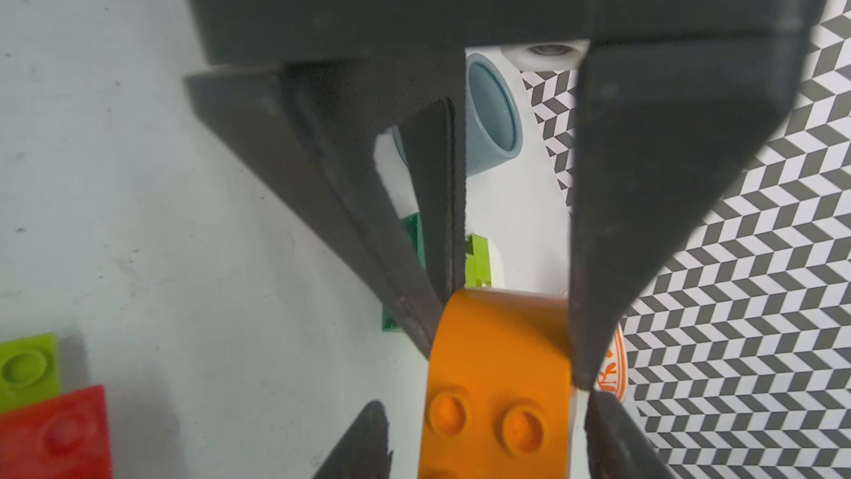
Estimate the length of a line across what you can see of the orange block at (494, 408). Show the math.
Real span: about 3.2 cm
Edge pixels: (426, 405), (568, 413)
Span in pixels = sqrt((568 - 426)^2 + (413 - 405)^2) = 142 px
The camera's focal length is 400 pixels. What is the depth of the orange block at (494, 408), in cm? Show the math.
Distance from the camera = focal length * real span / span in pixels = 400 * 3.2 / 142 = 9.0 cm
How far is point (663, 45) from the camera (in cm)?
4.2
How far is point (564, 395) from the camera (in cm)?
8.6
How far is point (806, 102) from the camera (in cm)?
44.2
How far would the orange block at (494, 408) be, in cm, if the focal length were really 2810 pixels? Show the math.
Distance from the camera = focal length * real span / span in pixels = 2810 * 3.2 / 142 = 63.3 cm
